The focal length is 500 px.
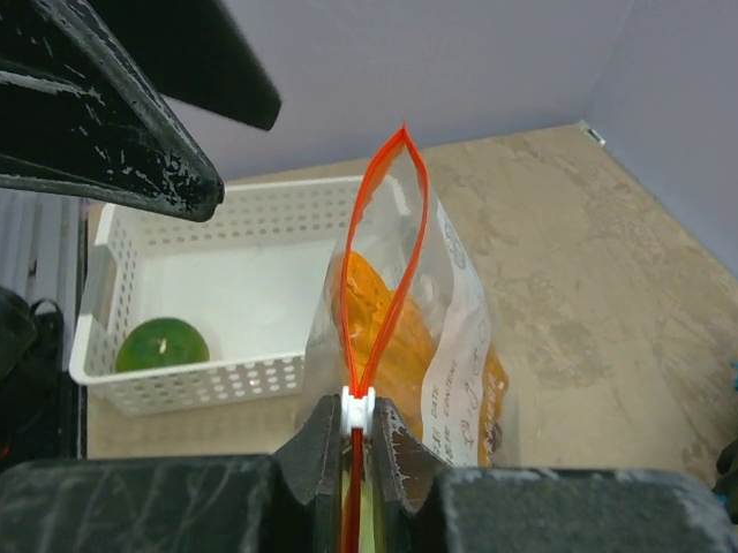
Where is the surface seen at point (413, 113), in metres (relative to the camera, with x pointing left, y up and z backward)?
(-0.061, 0.227, -0.698)

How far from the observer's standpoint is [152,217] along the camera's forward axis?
51.6cm

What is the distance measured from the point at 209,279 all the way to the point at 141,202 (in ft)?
1.438

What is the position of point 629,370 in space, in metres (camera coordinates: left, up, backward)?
(-0.259, -0.094, -0.496)

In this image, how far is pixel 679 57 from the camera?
2.043 ft

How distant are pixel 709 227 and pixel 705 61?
198 millimetres

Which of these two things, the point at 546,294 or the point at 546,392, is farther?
the point at 546,294

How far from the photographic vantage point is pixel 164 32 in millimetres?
167

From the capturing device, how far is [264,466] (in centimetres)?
4.0

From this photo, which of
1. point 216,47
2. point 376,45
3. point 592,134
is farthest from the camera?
point 592,134

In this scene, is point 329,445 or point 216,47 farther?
point 216,47

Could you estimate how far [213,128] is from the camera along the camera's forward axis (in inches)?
24.51

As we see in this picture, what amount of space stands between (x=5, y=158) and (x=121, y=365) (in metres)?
0.346

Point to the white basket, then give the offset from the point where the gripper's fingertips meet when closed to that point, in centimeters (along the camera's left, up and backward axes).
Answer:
(215, 380), offset (12.0, -4.6, -25.3)

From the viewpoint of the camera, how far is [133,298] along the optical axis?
1.640 feet

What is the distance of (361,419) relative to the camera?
126 millimetres

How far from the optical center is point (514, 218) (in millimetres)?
631

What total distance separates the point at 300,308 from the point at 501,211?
29.1 centimetres
